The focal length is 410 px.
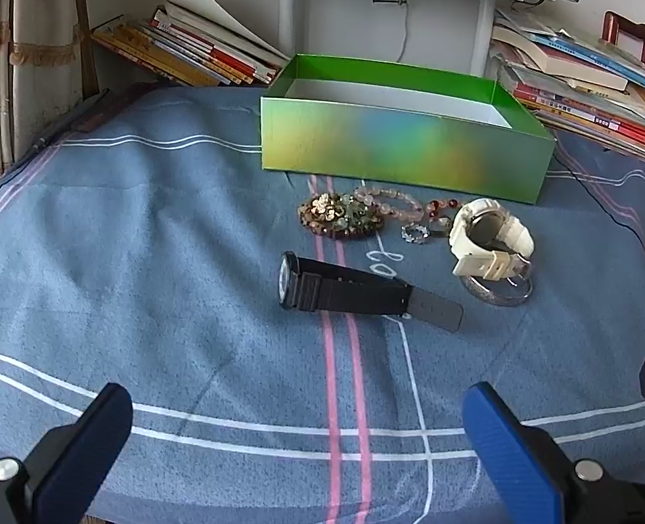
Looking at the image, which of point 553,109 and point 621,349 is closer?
point 621,349

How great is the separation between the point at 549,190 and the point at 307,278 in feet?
1.068

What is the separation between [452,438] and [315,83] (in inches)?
17.87

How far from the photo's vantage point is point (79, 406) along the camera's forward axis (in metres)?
0.178

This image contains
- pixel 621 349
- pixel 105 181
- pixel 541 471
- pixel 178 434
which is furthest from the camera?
pixel 105 181

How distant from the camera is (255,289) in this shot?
0.826 ft

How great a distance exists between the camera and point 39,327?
0.698ft

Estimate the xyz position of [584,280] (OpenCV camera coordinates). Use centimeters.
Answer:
(21.7, 1.4, 28.3)

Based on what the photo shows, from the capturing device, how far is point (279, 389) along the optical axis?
0.201 meters

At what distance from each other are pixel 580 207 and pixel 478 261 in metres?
0.228

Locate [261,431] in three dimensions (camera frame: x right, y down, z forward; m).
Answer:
(-0.028, 0.082, 0.181)

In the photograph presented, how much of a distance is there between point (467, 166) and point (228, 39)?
40.2 centimetres

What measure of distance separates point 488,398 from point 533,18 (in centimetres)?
64.6

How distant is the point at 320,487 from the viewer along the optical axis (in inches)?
6.41

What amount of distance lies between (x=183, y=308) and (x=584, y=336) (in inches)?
10.68

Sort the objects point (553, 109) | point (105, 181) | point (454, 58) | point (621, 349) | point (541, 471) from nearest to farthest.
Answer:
point (541, 471) → point (621, 349) → point (105, 181) → point (553, 109) → point (454, 58)

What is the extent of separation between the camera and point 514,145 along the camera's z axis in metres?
0.327

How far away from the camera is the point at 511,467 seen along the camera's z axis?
0.079 metres

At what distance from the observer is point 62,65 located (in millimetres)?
397

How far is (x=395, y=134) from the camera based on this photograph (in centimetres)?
33.7

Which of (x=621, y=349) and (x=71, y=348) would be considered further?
(x=621, y=349)

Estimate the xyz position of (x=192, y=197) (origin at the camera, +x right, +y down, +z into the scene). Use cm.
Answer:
(-11.0, -5.6, 33.0)

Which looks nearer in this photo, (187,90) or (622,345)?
(622,345)
